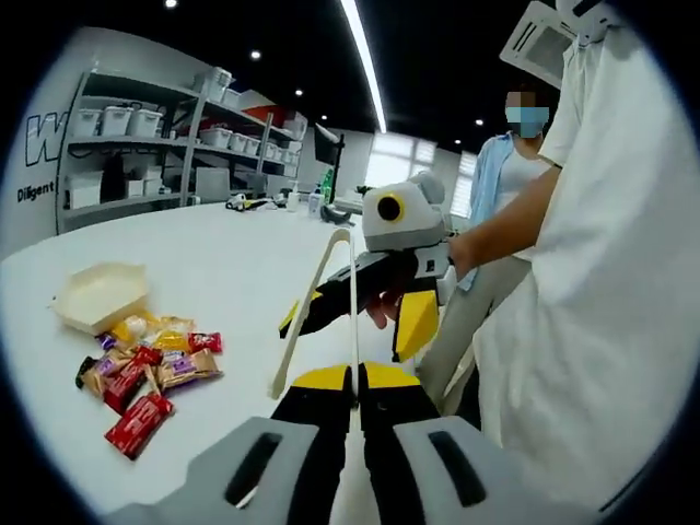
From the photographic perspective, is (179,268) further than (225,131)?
No

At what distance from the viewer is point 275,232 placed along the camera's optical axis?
839 mm

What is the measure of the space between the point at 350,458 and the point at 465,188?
621.5cm

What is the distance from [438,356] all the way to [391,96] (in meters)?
4.59

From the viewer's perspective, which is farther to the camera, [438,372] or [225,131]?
[225,131]

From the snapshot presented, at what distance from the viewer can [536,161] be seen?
53.4cm

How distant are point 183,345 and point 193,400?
7.6cm

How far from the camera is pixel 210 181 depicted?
2.18 m

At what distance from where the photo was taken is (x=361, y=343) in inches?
12.59

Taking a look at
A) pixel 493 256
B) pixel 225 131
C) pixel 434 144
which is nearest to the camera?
pixel 493 256

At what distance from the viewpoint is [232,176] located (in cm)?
325.9

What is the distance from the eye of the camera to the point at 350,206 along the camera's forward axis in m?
3.54

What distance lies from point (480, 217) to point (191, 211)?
1.30m

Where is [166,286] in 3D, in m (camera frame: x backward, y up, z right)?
(-0.319, -0.043, -0.344)

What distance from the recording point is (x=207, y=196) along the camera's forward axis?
2.15 metres

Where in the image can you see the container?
(101, 293)

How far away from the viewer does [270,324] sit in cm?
31.6

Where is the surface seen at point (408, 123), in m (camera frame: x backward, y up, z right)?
(-4.886, 3.464, 1.340)

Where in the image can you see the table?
(219,252)
